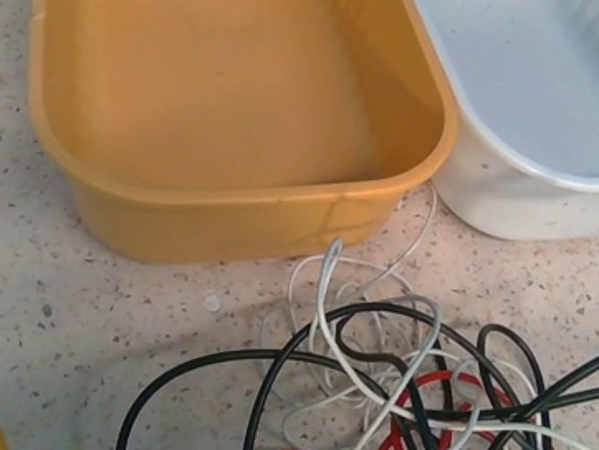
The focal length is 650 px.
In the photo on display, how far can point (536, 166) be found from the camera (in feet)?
0.820

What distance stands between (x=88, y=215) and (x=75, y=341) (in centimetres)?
4.8

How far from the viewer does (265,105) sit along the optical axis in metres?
0.330

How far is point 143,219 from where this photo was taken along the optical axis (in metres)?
0.227

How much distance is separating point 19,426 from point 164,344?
5.7 centimetres

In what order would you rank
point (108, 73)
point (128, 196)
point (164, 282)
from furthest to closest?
1. point (108, 73)
2. point (164, 282)
3. point (128, 196)

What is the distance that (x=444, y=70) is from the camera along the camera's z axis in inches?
10.72

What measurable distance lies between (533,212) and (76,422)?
203 mm

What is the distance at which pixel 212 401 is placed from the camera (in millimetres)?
243

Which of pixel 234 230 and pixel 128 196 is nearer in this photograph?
pixel 128 196

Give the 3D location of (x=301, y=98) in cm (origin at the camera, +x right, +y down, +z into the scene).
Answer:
(0.1, -6.6, 33.7)

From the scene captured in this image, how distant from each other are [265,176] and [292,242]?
0.053 meters

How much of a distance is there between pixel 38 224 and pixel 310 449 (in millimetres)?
145

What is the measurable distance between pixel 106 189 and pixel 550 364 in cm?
19.8

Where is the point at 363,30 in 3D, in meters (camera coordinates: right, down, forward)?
(0.034, -0.102, 0.337)

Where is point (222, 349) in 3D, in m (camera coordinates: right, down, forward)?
(-0.030, 0.049, 0.255)

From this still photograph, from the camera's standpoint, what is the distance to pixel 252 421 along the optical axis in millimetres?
229

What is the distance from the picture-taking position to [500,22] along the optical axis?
1.336 ft

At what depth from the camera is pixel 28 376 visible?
0.237 metres

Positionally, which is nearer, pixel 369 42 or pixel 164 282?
pixel 164 282

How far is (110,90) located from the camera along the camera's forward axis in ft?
1.041

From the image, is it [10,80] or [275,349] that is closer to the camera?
[275,349]

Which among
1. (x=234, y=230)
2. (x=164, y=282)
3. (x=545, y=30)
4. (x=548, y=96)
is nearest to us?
(x=234, y=230)
